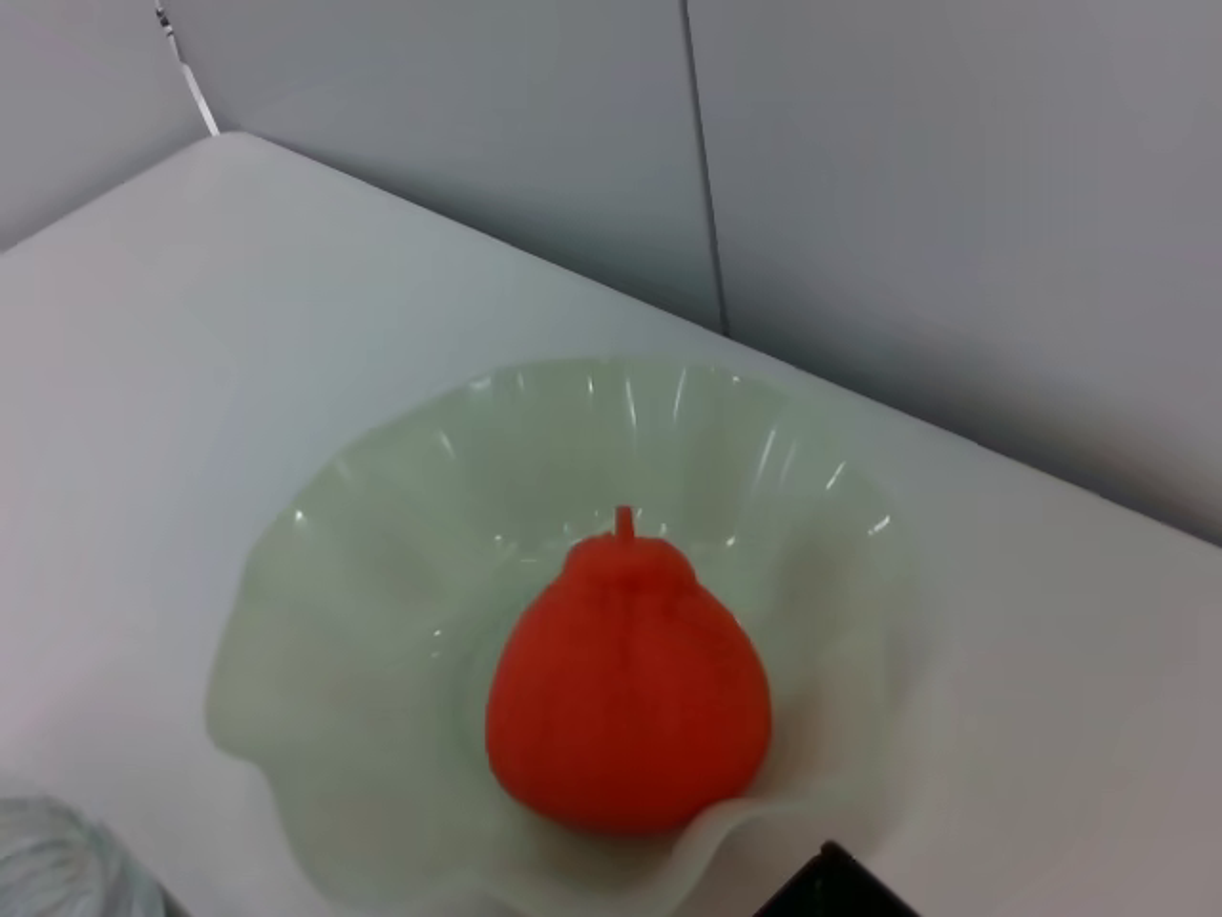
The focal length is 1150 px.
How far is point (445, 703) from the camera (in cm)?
39.7
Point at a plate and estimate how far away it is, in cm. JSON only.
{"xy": [388, 587], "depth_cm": 41.9}
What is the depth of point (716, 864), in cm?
34.4
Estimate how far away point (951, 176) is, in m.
0.412
